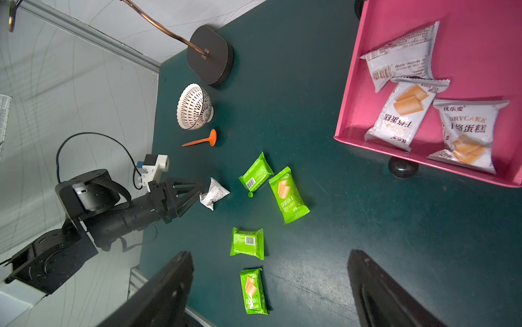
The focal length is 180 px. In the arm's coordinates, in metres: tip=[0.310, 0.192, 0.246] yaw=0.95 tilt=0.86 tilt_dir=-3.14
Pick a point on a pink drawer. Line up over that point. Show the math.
Pink drawer: pixel (395, 33)
Where the gripper would land: (350, 222)
Gap right in the image: about 0.080 m
Gap up in the image: about 0.217 m
Image right, in the arm's axes = (cos(yaw), sin(yaw)) = (cos(0.95), sin(0.95)) = (0.582, 0.813)
Image up, in the arm's axes = (-sin(yaw), cos(yaw)) = (-0.813, 0.582)
Move = gap right * image right + gap up * image up = 0.080 * (0.582, 0.813) + 0.217 * (-0.813, 0.582) = (-0.130, 0.191) m
Goal = tip + move = (0.310, 0.192) + (-0.130, 0.191) = (0.180, 0.383) m
Distance to move = sqrt((-0.130)^2 + 0.191^2) = 0.231 m
Lined up before the move (within 0.02 m)? 0.231 >= 0.02, so no
